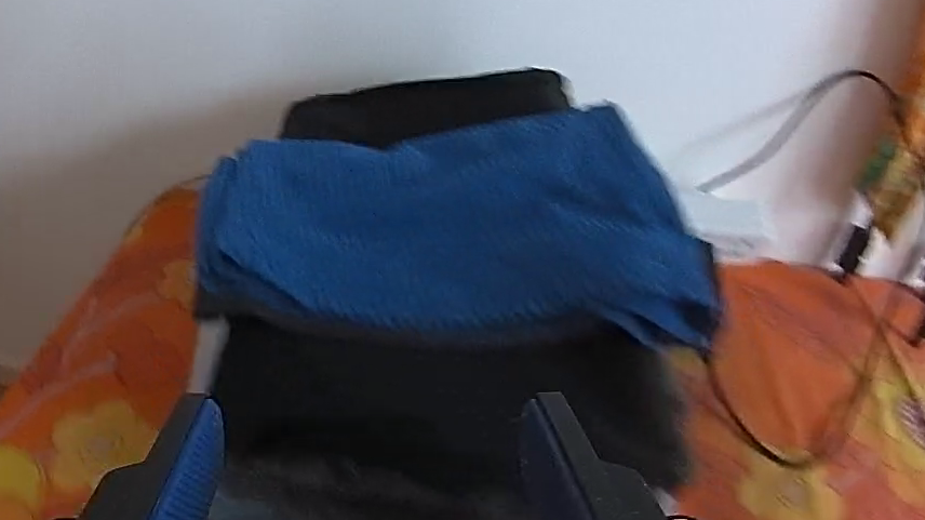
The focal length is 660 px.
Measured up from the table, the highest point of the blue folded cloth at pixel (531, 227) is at 6.2in.
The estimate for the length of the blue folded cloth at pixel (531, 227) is 8.5in.
